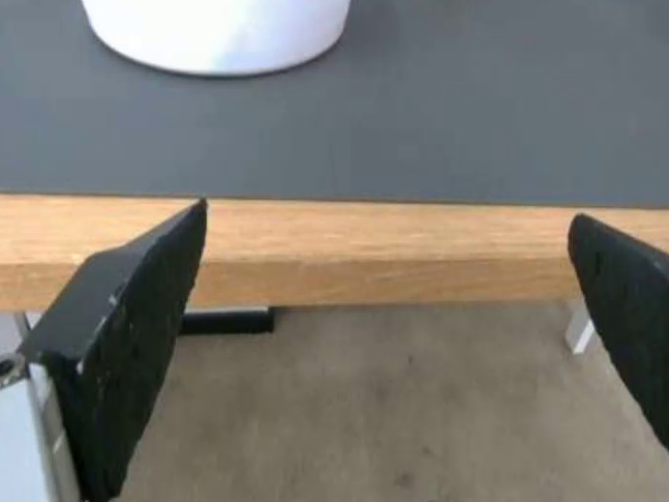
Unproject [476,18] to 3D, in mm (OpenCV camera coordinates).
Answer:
(129, -159, 419)

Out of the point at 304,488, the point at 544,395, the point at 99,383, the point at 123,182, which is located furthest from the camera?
the point at 544,395

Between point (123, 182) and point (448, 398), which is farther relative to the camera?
point (448, 398)

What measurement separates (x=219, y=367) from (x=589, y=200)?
1.024 m

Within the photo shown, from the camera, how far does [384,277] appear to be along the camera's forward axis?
22.1cm

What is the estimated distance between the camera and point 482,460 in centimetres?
105.6

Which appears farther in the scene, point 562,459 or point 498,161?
point 562,459

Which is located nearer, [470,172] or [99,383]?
[99,383]

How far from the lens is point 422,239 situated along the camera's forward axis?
0.739ft

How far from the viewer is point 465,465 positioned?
1047 mm

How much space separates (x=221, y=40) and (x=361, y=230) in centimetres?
12.9

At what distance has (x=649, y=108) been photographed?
1.089ft

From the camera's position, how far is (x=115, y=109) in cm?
26.8

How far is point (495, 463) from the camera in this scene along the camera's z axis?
105.5 cm

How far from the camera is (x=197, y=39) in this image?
0.277 m

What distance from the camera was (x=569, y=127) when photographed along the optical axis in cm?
30.5

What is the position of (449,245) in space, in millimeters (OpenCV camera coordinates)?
(55, -2, 224)

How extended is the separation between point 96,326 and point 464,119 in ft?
0.849

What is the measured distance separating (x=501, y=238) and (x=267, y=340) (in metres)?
1.032

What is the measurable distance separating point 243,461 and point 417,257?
898 millimetres

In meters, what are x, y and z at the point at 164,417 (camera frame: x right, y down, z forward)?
(-0.379, 0.277, 1.068)

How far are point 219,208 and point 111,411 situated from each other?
14.3 centimetres

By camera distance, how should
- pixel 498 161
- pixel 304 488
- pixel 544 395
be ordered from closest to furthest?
1. pixel 498 161
2. pixel 304 488
3. pixel 544 395
